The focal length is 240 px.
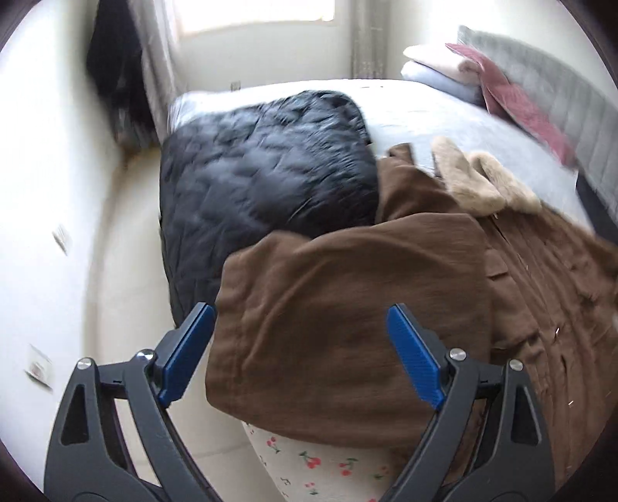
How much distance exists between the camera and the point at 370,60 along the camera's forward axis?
1.716 metres

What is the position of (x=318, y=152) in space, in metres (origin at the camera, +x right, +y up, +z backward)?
(0.023, 0.121, -0.293)

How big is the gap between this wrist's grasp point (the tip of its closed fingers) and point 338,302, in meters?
0.037

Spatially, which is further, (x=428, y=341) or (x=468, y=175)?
(x=468, y=175)

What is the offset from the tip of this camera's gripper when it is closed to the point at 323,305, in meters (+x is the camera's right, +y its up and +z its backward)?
(0.015, -0.006, -0.026)

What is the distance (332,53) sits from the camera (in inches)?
65.19

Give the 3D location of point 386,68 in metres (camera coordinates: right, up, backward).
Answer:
(0.865, 1.775, -1.771)

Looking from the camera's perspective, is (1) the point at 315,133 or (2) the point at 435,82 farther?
(2) the point at 435,82

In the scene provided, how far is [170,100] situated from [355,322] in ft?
5.420

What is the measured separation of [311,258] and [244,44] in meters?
2.074

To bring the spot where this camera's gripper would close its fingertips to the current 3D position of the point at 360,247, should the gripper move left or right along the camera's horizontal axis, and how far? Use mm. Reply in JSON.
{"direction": "right", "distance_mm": 44}

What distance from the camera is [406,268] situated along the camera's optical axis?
0.164 metres

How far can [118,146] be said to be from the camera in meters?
1.144

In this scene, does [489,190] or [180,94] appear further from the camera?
[180,94]

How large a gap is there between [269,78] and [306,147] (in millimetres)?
1874

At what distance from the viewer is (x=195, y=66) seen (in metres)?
1.317

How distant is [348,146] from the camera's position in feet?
0.985

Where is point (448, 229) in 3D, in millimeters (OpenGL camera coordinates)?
(126, 13, -174)

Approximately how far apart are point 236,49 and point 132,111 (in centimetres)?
94.8

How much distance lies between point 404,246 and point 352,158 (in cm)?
15.1

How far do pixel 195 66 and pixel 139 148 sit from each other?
0.777 m

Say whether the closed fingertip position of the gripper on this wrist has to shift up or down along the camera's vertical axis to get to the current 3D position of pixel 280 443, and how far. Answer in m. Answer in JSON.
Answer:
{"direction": "down", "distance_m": 0.134}

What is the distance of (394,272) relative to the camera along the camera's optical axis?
165mm

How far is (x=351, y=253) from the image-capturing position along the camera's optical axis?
0.545 feet

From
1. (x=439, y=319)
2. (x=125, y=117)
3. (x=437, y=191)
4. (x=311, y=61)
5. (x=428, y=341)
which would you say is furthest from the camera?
(x=311, y=61)

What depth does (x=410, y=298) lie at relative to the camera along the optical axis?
158 mm

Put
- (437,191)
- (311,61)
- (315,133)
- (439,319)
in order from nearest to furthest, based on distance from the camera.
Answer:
(439,319) < (437,191) < (315,133) < (311,61)
